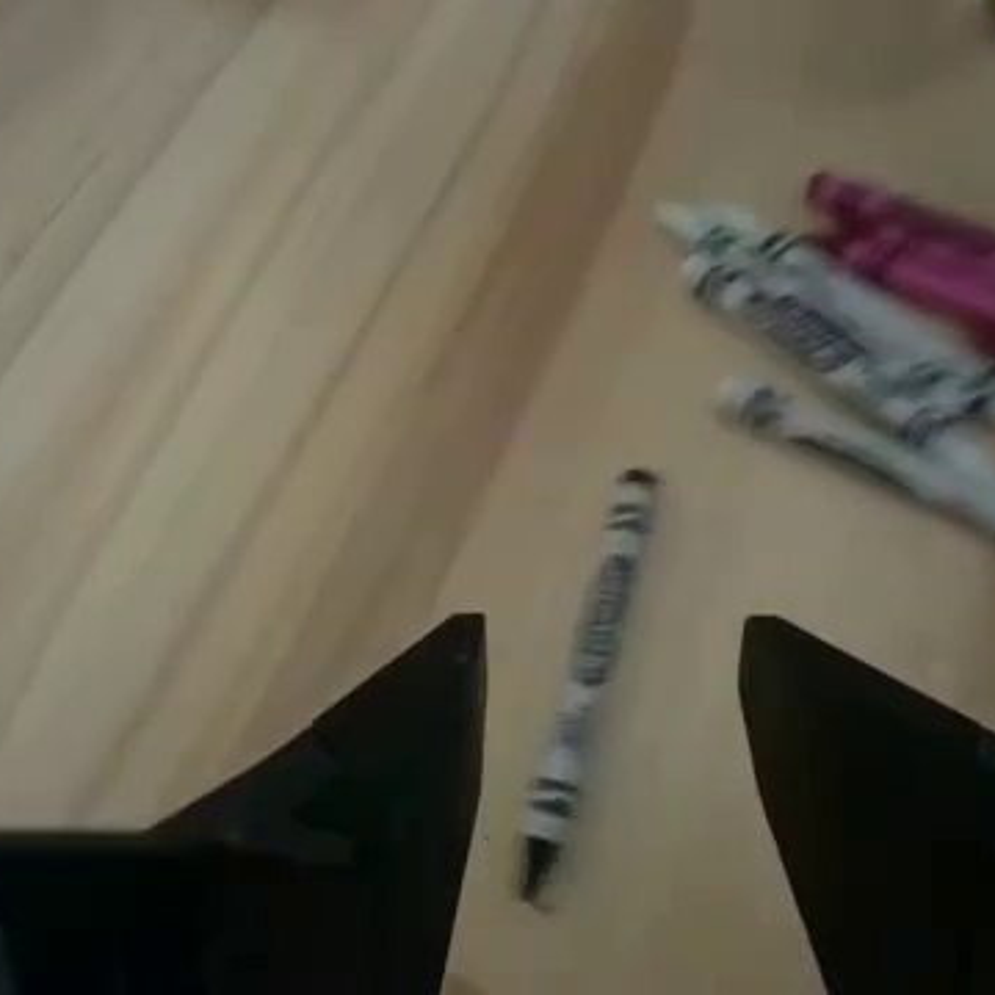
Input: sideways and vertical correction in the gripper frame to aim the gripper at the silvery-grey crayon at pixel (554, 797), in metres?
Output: 0.007m to the left; 0.058m down
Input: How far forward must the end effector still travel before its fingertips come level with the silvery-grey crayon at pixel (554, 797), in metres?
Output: 0.048m
